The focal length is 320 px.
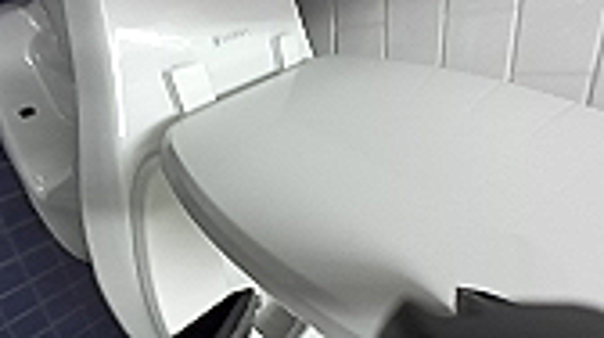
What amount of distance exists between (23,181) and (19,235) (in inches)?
4.16

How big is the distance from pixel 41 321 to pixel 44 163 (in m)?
0.30

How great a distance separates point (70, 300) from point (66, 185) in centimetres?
24.6

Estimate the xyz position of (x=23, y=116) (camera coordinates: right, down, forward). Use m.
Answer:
(-0.426, -0.095, 0.497)

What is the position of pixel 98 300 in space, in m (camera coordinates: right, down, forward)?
(-0.409, 0.252, 0.659)

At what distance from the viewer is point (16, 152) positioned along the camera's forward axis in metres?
0.50

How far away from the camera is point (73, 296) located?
624 mm

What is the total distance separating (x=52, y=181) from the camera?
1.742 feet

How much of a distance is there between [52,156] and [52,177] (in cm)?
3.6

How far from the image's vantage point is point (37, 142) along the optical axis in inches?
20.19

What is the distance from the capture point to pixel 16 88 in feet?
1.59

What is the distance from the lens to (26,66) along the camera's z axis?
1.612 ft

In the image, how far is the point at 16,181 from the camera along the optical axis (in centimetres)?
53.5

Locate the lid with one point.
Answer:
(404,181)

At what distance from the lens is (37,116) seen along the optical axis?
1.668 ft
